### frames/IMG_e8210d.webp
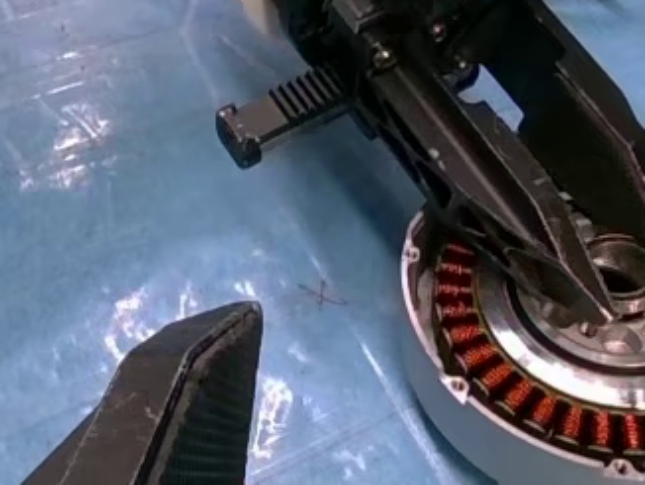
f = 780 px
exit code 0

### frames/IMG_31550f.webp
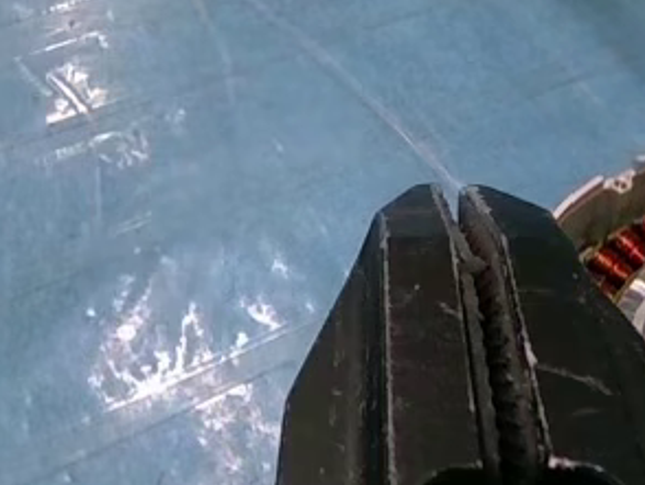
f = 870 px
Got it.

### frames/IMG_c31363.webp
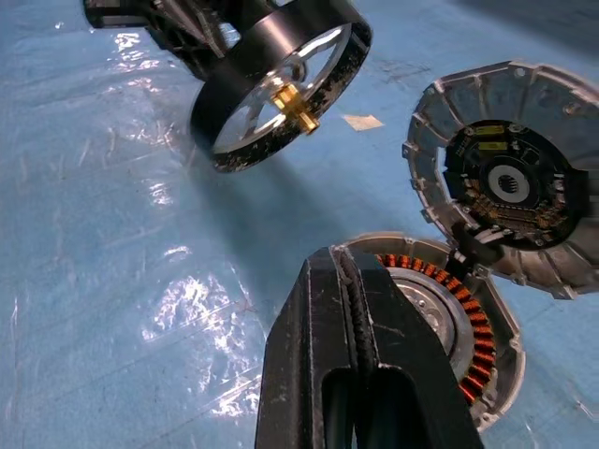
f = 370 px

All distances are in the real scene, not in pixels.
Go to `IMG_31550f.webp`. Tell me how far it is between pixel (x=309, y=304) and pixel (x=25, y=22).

Looks like 12.2 centimeters.

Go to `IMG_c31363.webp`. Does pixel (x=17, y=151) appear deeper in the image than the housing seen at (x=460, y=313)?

yes

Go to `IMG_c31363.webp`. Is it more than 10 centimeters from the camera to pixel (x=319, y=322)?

no

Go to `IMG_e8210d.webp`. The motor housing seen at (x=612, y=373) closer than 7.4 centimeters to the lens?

no

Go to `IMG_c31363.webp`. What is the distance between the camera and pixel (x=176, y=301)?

It's roughly 19.5 centimeters from the lens.

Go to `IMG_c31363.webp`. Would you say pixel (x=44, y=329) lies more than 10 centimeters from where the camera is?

yes

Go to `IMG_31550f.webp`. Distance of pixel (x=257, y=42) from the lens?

Close to 23.3 centimeters.

